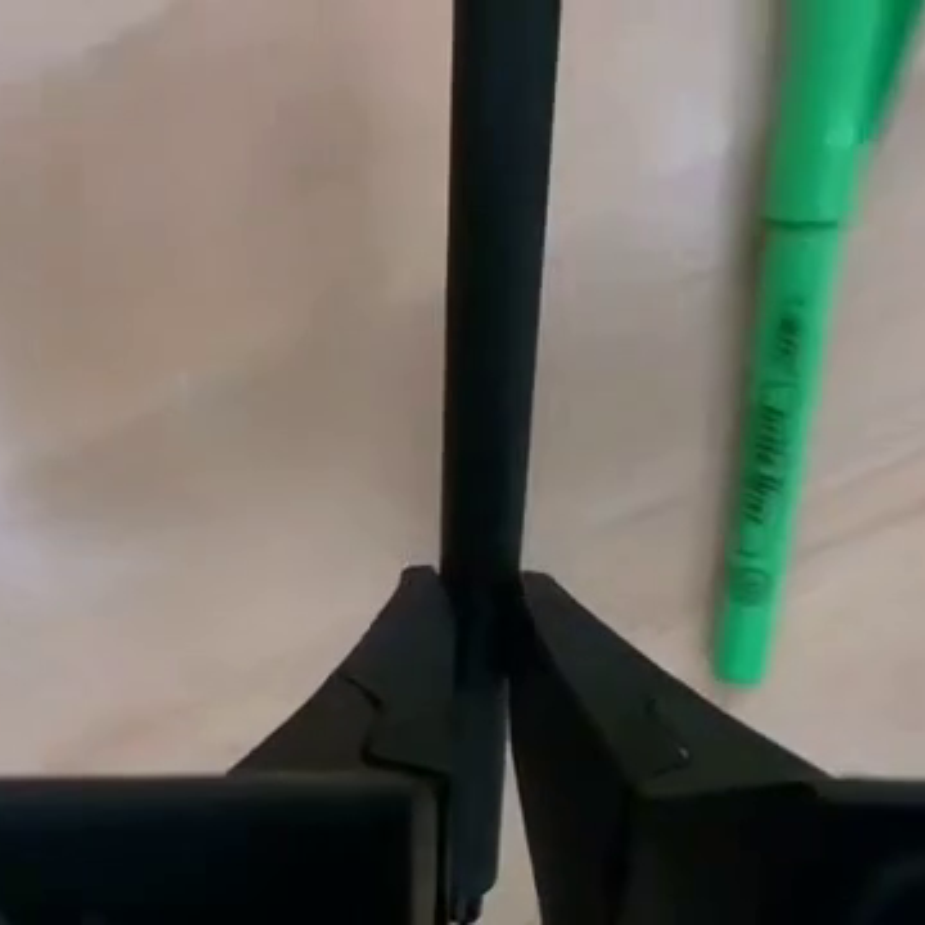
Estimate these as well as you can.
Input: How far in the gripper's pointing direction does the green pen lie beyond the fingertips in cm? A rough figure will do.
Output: 2 centimeters.
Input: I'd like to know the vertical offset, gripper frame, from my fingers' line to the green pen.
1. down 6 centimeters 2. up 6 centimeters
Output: 2. up 6 centimeters
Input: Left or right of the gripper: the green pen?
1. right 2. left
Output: 1. right
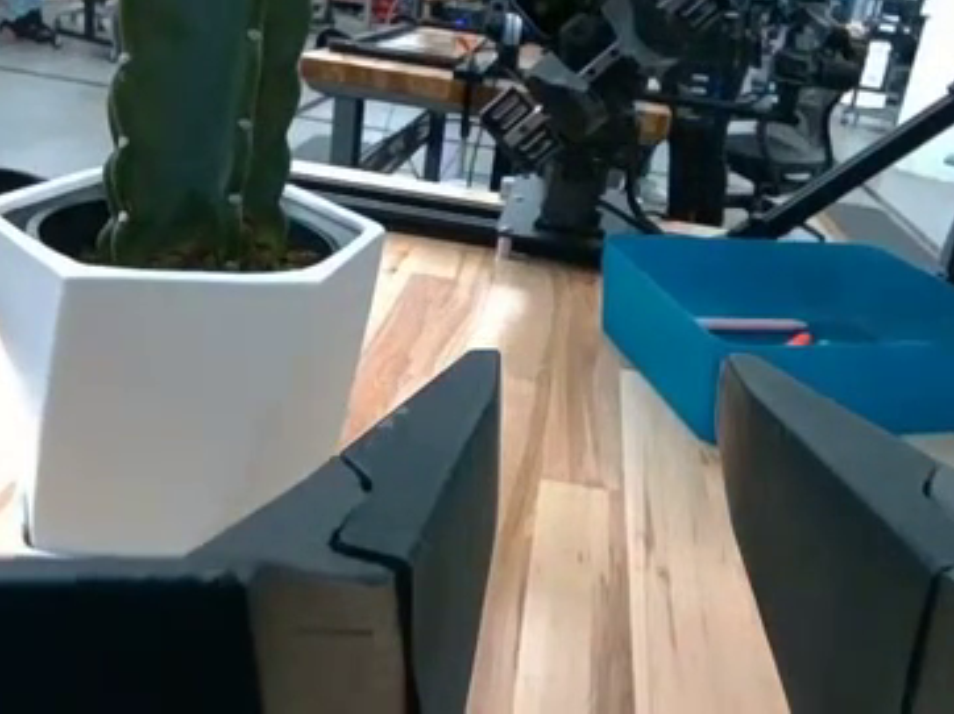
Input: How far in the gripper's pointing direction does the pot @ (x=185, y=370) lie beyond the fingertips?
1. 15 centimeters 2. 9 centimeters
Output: 1. 15 centimeters
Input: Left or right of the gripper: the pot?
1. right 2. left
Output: 2. left
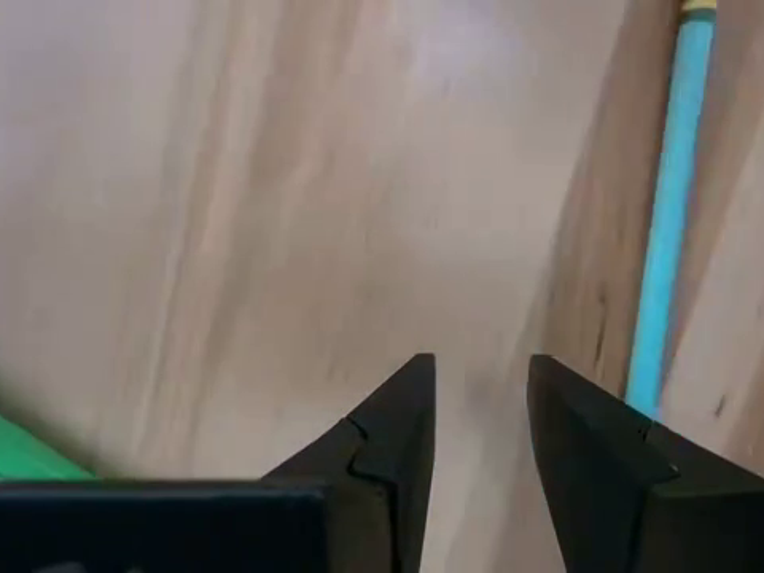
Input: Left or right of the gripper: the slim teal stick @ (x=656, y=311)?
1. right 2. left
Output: 1. right
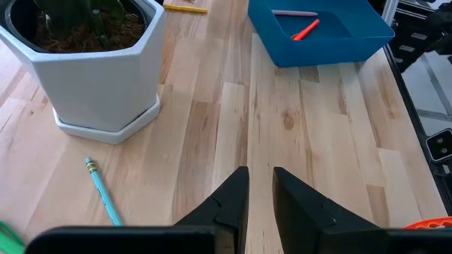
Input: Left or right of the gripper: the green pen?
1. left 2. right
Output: 1. left
